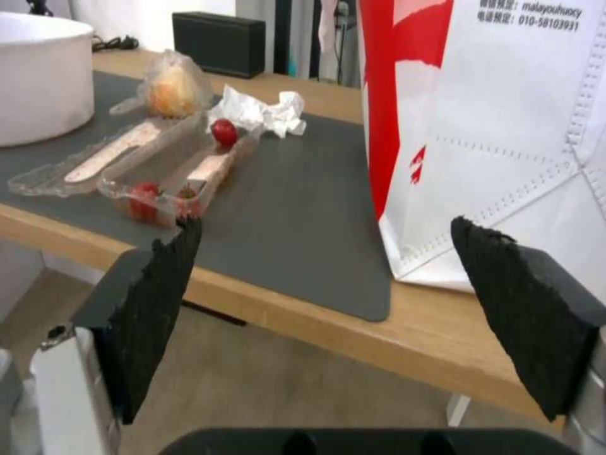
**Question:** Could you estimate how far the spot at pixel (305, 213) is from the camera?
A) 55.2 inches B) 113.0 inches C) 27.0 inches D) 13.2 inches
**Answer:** D) 13.2 inches

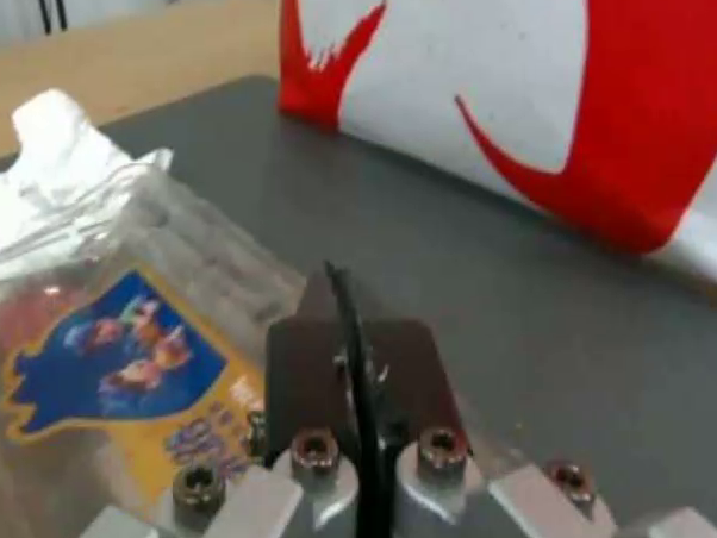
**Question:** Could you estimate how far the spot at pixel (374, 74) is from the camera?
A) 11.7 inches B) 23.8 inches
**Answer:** A) 11.7 inches

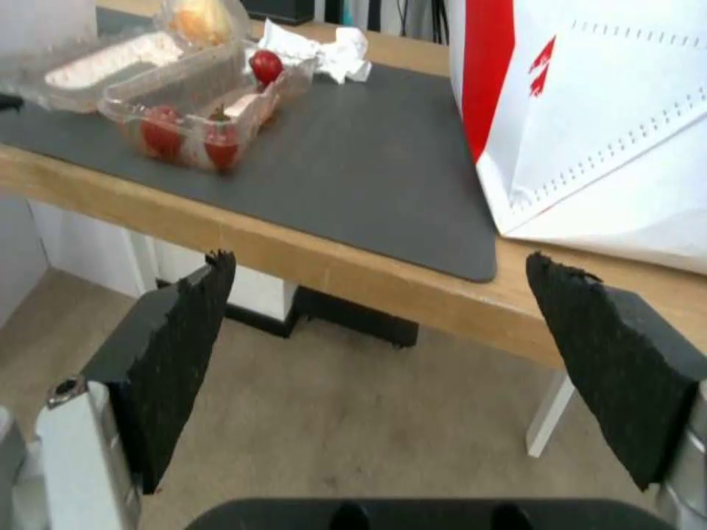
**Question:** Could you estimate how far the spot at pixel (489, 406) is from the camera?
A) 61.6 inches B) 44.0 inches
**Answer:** B) 44.0 inches

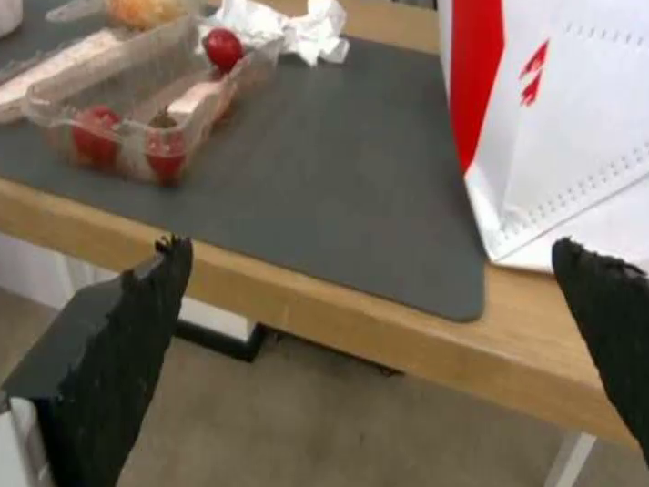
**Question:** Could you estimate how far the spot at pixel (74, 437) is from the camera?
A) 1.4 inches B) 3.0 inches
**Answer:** B) 3.0 inches

